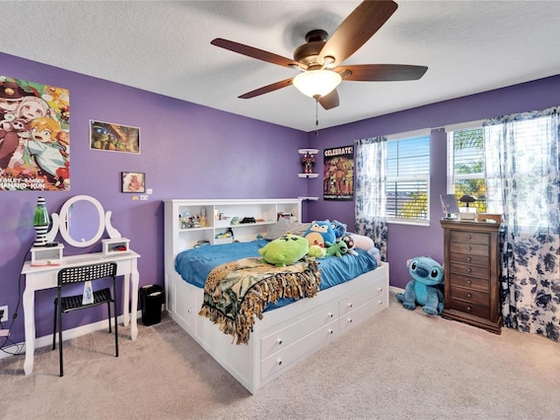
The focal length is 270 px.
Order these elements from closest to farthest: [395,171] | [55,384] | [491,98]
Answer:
1. [55,384]
2. [491,98]
3. [395,171]

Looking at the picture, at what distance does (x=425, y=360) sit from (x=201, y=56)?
10.5ft

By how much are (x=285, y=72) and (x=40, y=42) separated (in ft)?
6.47

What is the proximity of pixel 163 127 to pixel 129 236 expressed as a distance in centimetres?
132

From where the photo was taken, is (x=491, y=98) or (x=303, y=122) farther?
(x=303, y=122)

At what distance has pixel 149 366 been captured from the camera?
217 cm

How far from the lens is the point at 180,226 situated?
3269 millimetres

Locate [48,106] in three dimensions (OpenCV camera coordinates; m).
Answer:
(-2.14, -0.96, 2.51)

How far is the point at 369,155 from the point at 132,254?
3.34m

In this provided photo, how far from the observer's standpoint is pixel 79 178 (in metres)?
2.69

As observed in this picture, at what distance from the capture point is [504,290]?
9.17ft

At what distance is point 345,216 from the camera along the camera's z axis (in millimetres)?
4386

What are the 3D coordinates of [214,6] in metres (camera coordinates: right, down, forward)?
(-0.41, -1.28, 1.68)

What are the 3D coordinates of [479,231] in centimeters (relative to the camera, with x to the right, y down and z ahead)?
(210, 22, 274)

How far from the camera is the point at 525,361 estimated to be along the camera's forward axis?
2.17m

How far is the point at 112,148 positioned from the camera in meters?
2.88

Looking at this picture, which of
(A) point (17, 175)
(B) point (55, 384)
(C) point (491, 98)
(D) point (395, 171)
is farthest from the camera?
(D) point (395, 171)

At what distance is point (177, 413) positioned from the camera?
169 cm

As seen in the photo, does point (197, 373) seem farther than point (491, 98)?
No

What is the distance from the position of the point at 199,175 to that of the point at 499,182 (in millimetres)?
3531

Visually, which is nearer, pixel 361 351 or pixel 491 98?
pixel 361 351

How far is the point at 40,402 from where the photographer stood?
1.80m

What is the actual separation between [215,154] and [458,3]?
2923mm
